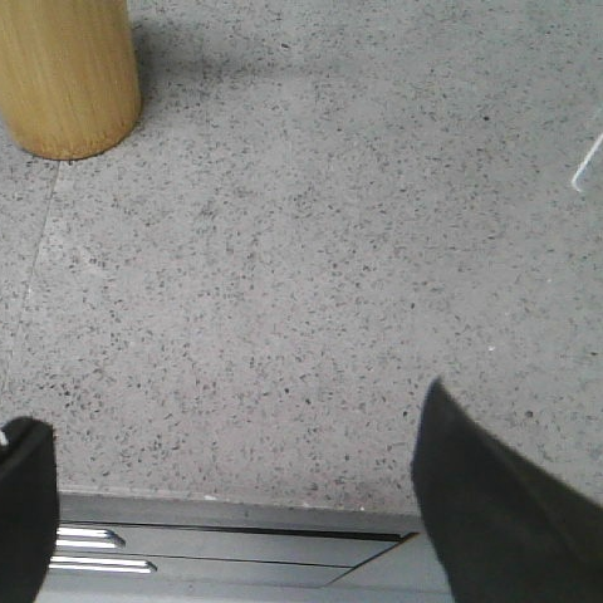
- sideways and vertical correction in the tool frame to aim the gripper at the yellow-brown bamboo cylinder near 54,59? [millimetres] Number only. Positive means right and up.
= (-80, 68)
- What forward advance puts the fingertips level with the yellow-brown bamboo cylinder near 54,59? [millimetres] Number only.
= 204
